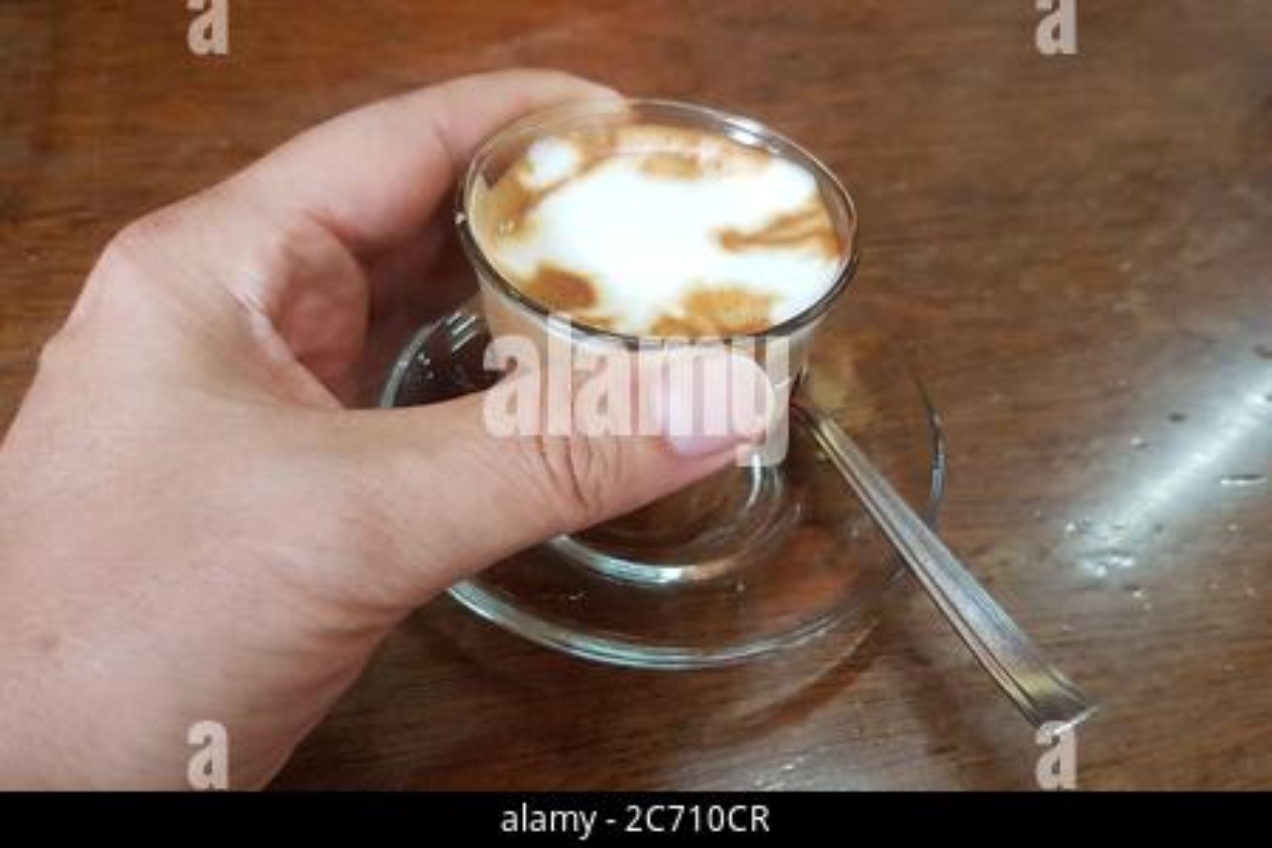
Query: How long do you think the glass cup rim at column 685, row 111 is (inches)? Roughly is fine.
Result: 3 in.
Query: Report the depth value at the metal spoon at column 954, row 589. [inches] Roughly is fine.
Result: 12 in.
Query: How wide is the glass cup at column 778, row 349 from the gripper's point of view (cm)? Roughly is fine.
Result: 6 cm.
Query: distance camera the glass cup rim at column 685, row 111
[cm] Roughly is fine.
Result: 35 cm.
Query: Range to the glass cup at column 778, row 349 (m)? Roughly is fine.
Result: 0.31 m.
